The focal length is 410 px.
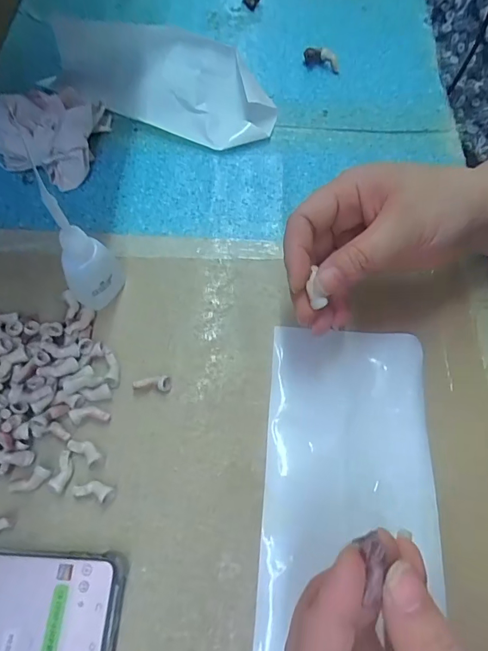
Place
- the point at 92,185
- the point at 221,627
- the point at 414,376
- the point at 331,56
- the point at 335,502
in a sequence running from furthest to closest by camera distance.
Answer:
the point at 331,56, the point at 92,185, the point at 414,376, the point at 335,502, the point at 221,627

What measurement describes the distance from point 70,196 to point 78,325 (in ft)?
0.40

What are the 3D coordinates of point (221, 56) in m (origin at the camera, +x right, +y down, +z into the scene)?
(-0.020, -0.233, 0.352)

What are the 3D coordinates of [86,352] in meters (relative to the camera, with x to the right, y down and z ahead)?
(-0.101, 0.017, 0.259)

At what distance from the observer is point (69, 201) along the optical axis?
0.32 m

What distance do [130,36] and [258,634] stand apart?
0.45 m

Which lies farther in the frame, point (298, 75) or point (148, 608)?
point (298, 75)

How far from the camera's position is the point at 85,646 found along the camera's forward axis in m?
0.20

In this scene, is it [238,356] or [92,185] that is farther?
[92,185]

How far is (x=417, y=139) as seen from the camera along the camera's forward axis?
35.7 centimetres

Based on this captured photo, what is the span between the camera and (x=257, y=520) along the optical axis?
229 mm

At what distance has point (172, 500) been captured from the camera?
0.23 metres

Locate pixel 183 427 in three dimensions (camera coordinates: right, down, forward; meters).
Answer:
(-0.037, 0.062, 0.249)

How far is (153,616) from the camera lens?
208 mm

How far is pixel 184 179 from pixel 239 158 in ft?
0.17

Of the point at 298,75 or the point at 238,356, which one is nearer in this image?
the point at 238,356

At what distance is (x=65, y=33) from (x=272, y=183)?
22.6cm

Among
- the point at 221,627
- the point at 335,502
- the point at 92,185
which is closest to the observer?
the point at 221,627

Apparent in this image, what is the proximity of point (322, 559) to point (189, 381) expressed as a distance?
0.13 meters

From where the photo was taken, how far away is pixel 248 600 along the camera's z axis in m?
0.21

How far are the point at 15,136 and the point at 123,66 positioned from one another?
0.12 meters

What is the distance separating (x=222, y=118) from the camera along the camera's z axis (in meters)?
0.35

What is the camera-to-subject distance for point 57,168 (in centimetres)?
32.0
